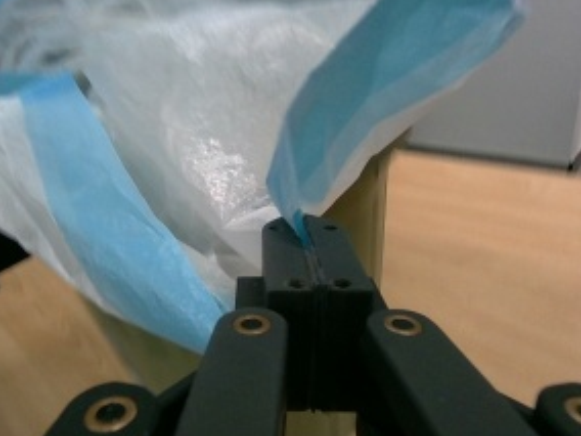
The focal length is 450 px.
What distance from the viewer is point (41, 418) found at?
0.326 metres

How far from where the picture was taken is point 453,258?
1.421 feet

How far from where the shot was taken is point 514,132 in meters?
1.814

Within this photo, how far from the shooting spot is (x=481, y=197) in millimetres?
524

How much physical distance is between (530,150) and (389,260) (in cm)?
163.9

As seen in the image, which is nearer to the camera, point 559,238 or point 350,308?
point 350,308

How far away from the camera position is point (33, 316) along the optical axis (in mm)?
444

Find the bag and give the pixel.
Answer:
(166, 105)

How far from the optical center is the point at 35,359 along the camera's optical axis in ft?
1.268

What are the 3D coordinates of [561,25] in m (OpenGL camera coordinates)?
(0.913, 0.650, -1.571)

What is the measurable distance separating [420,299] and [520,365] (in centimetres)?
9.2

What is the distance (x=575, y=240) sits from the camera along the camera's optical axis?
43.1cm

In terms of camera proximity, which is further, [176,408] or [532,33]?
[532,33]

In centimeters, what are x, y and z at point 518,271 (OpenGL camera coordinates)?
(20.1, -4.7, -40.5)

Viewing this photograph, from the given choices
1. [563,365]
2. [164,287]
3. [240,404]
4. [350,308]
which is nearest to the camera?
[240,404]

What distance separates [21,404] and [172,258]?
29.8cm

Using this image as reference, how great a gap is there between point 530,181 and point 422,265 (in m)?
0.212

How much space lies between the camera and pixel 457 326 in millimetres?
357
